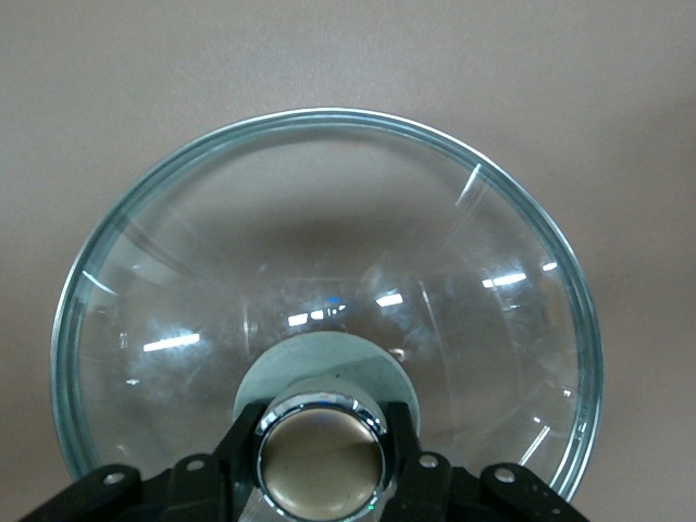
Tell me how far into the scene point (331, 420) sits, measured from the camera.
[A] 14 centimetres
[B] 2 centimetres
[C] 4 centimetres
[D] 7 centimetres
Answer:
[A] 14 centimetres
Tell me the distance between point (667, 437) and point (483, 122).
[A] 22 centimetres
[B] 10 centimetres
[C] 15 centimetres
[D] 32 centimetres
Answer:
[A] 22 centimetres
Camera distance of point (483, 122)?
[A] 36 centimetres
[B] 12 centimetres
[C] 7 centimetres
[D] 21 centimetres
Answer:
[D] 21 centimetres
What's the as-the-crow-flies distance from point (332, 40) to point (331, 420)?
[A] 17 centimetres
[B] 51 centimetres
[C] 29 centimetres
Answer:
[A] 17 centimetres
Give an estimate of the distance between point (489, 203) and point (153, 71).
[A] 9 centimetres
[B] 4 centimetres
[C] 18 centimetres
[D] 2 centimetres
Answer:
[C] 18 centimetres
Point (667, 437) closer than 10 centimetres to the lens?
[A] No
[B] Yes
Answer:
[A] No
Estimate depth: point (579, 203).
[A] 10 centimetres
[B] 22 centimetres
Answer:
[B] 22 centimetres
Compute the depth of point (332, 40) in camera coordinates.
[A] 61 centimetres
[B] 35 centimetres
[C] 109 centimetres
[D] 20 centimetres
Answer:
[D] 20 centimetres
